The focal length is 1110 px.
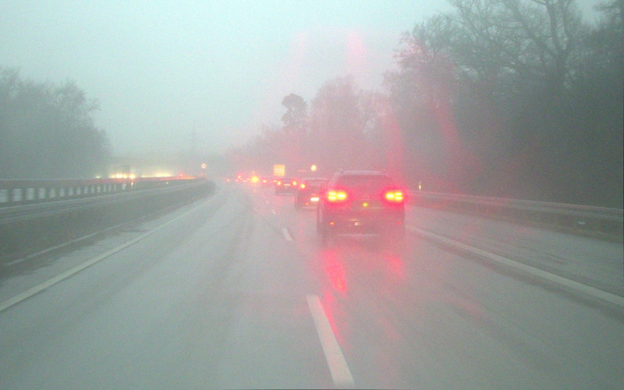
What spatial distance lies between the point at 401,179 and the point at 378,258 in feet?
5.66

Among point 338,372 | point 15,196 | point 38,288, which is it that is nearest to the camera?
point 338,372

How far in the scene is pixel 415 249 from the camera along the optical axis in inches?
919

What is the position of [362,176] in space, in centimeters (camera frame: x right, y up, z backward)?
(112, 30, -2354)

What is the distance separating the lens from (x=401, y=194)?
2341 cm

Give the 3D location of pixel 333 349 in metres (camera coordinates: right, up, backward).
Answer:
(0.21, -1.40, -9.91)

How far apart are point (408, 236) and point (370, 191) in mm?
1226

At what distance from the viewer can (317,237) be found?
23.6m

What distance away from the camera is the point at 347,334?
10.5 meters

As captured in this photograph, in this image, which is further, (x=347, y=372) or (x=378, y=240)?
(x=378, y=240)

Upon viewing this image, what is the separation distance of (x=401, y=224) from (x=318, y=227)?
1.74m

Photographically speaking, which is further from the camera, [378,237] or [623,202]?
[623,202]

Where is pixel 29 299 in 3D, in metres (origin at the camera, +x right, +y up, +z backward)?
(-3.39, -1.29, -13.42)

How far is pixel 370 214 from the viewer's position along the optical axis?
23381mm

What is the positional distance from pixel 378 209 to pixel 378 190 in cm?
40

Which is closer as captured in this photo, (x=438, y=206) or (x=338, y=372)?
(x=338, y=372)

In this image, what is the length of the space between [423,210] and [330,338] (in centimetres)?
1327

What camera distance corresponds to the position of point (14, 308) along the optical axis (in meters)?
12.4

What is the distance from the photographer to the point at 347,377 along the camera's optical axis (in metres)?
8.47

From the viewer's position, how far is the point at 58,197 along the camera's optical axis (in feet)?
88.0

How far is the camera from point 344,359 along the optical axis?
9117mm

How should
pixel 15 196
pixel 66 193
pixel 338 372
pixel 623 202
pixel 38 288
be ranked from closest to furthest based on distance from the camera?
1. pixel 338 372
2. pixel 38 288
3. pixel 15 196
4. pixel 66 193
5. pixel 623 202

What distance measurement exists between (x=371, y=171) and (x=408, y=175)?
2.54 feet
